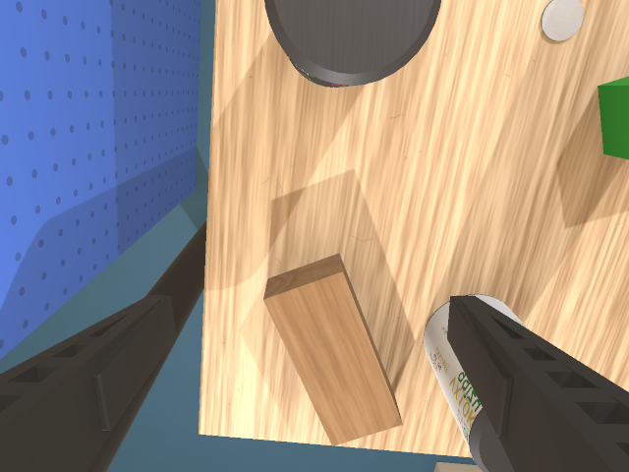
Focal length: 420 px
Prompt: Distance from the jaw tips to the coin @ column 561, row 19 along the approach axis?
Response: 193 mm along the approach axis.

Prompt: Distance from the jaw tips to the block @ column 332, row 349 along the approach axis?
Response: 166 mm along the approach axis.

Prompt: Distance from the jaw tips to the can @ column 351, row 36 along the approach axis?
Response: 67 mm along the approach axis.

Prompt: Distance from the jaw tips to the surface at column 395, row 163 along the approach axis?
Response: 195 mm along the approach axis.

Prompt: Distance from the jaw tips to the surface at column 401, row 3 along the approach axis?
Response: 67 mm along the approach axis.

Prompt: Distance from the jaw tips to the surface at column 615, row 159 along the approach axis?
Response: 203 mm along the approach axis.

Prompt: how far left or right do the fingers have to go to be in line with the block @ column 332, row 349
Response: 8 mm to the right, more or less.

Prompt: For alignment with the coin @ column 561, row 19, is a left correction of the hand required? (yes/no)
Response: no

